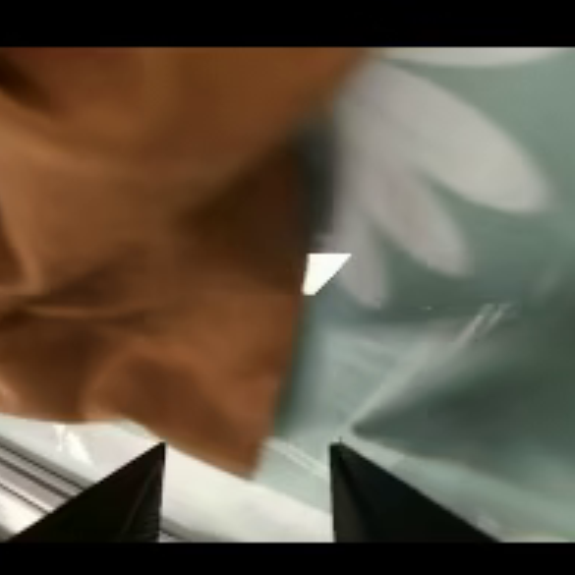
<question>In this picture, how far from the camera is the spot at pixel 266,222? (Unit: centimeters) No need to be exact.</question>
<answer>14 cm.</answer>
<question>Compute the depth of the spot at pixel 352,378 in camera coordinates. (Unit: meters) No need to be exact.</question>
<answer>0.16 m.</answer>
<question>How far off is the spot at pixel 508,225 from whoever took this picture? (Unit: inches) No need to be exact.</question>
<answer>5 in.</answer>
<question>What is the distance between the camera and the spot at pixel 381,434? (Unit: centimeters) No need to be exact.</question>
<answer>17 cm.</answer>
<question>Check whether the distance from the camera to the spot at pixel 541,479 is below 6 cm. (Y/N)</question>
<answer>N.</answer>
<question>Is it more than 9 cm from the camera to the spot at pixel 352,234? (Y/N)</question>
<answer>Y.</answer>
